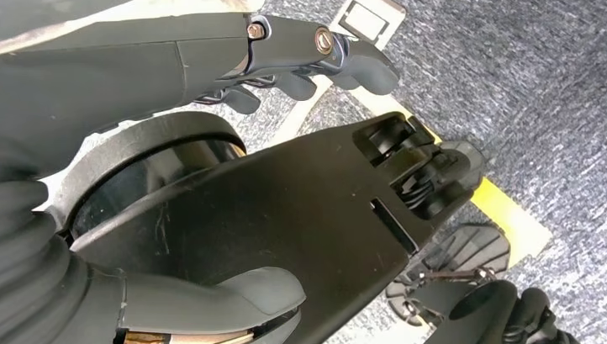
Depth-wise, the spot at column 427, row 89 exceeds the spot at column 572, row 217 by 0.085 metres.
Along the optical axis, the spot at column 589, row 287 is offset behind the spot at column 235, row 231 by 0.362 metres.
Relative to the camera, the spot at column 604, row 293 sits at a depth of 0.516 metres.
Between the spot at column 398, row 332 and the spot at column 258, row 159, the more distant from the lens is the spot at column 398, row 332.
